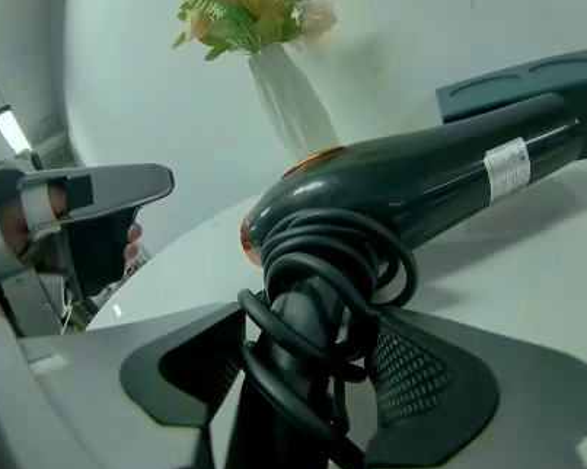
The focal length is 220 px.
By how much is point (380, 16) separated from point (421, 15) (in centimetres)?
5.5

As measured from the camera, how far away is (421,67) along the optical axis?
216 millimetres

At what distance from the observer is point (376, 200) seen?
10.7 cm

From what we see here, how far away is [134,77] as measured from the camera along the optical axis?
1.792 ft

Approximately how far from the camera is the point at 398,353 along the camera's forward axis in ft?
0.26

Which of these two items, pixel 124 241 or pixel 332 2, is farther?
pixel 332 2

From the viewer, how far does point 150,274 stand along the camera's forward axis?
477 millimetres

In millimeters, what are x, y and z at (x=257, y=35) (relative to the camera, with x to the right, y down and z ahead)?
(-45, -220, 186)

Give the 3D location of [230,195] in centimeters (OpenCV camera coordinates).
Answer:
(-20.1, -12.0, 68.4)

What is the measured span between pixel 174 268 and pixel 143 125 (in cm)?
65.8

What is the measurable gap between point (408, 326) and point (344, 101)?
0.34 metres

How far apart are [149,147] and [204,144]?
43.1 centimetres

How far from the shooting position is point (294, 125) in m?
0.24

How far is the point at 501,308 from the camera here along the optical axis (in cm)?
10.8

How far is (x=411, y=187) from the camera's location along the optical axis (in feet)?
0.34

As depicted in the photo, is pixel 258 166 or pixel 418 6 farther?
pixel 258 166

